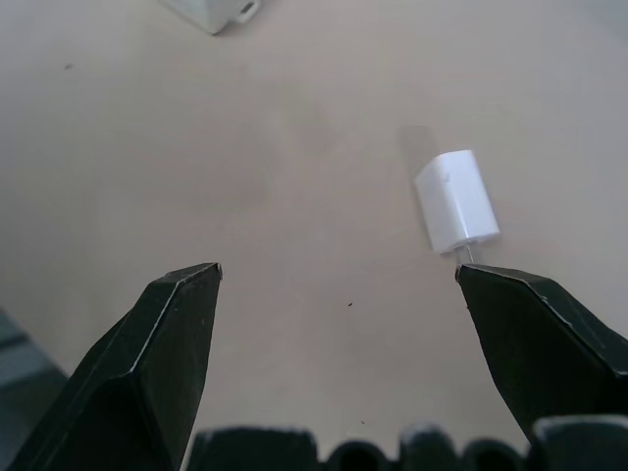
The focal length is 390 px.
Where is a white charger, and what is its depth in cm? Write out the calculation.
Location: (458, 215)
Endpoints: (425, 218), (488, 199)
Span in pixels = sqrt((488 - 425)**2 + (218 - 199)**2) = 66 px
Actual span ~ 3.1 cm
Depth = focal length * actual span / span in pixels = 390 * 3.1 / 66 = 18.3 cm
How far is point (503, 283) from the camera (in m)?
0.08
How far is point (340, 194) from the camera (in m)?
0.21
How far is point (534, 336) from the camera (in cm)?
7.2
